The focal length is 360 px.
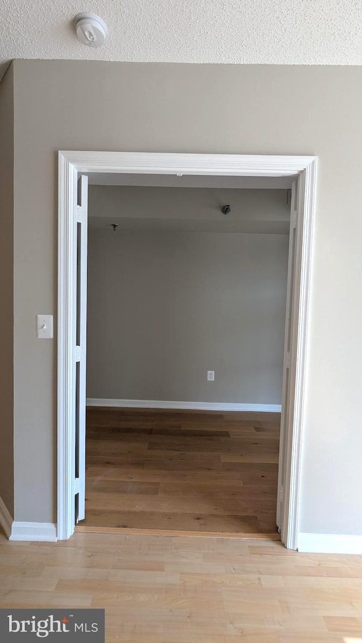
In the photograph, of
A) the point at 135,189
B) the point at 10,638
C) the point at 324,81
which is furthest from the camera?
the point at 135,189

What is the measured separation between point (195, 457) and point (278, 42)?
116 inches

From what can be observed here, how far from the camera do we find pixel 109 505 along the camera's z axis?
237 cm

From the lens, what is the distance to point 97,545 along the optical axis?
6.54ft

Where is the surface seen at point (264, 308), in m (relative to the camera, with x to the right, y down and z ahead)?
(1.03, -0.16, 4.36)

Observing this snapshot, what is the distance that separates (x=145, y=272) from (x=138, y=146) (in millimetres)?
2431

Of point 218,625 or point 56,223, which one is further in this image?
point 56,223

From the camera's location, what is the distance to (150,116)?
6.28 feet

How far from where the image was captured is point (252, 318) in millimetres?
4359

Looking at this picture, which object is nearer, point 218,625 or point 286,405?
point 218,625

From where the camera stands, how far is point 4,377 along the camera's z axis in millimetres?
2121

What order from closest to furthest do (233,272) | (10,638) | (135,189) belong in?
(10,638), (135,189), (233,272)

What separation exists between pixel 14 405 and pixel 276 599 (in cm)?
166

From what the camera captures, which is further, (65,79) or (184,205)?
(184,205)

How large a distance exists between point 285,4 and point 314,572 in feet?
8.84

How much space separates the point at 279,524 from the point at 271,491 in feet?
1.55

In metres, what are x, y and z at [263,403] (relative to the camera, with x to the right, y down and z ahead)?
(1.03, 1.01, 4.41)

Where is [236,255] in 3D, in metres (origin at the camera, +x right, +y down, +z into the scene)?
(0.67, -0.79, 4.29)

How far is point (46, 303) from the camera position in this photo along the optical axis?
6.48 feet

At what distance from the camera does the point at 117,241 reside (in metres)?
4.30

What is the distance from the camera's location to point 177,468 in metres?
2.92

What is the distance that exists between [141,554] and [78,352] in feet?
3.81

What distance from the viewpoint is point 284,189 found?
3.44 m
